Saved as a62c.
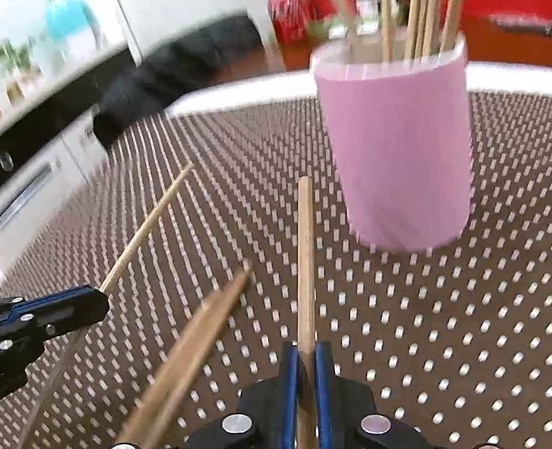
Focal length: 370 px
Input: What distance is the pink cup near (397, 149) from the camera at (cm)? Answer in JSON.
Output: {"result_cm": 16.7}
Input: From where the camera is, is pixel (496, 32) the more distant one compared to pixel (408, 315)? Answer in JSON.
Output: {"result": true}
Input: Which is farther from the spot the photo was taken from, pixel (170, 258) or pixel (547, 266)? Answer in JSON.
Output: {"result": "pixel (170, 258)"}
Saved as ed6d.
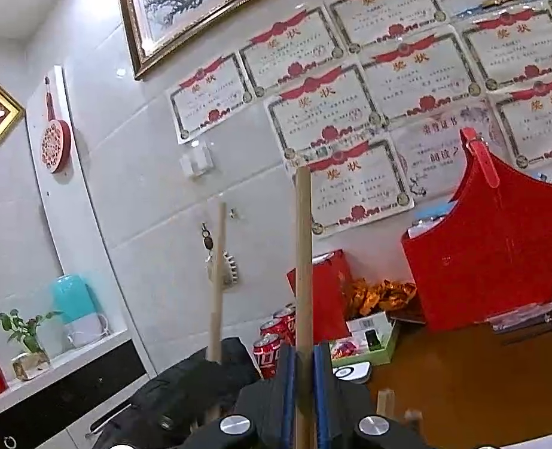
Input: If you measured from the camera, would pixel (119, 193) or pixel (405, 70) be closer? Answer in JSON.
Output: {"result": "pixel (405, 70)"}
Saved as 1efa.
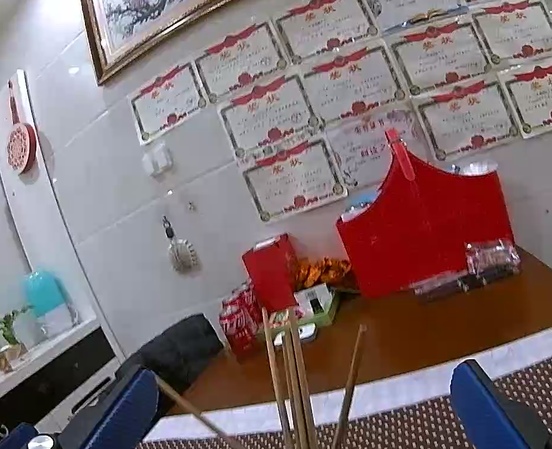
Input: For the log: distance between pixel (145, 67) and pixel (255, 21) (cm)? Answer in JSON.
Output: {"result_cm": 41.6}
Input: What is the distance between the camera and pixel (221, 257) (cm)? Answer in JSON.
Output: {"result_cm": 120.2}
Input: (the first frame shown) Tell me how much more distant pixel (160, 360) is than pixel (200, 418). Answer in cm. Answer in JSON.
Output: {"result_cm": 3.7}
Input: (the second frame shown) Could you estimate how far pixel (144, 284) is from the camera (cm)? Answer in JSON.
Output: {"result_cm": 128.8}
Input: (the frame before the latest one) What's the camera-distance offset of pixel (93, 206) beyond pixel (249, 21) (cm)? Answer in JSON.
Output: {"result_cm": 38.9}
